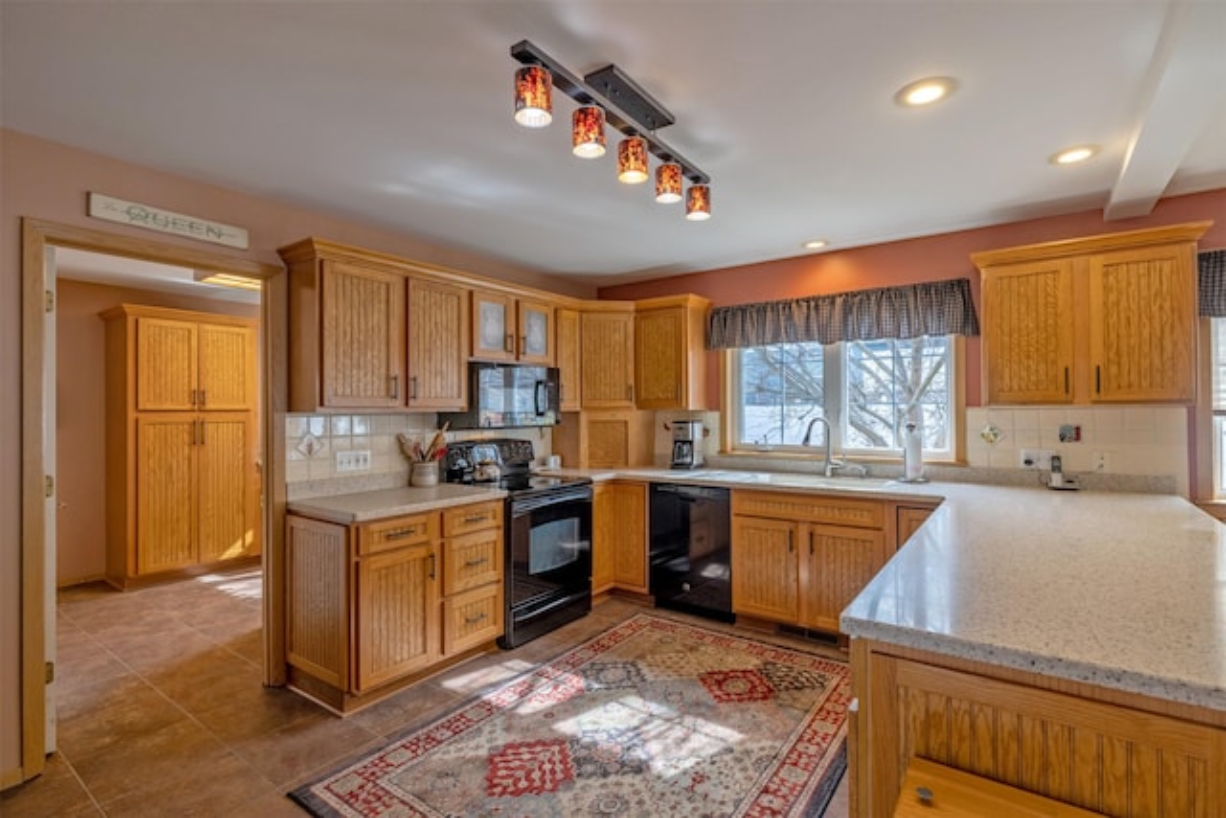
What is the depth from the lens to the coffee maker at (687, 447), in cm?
420.7
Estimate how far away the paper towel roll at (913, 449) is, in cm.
339.1
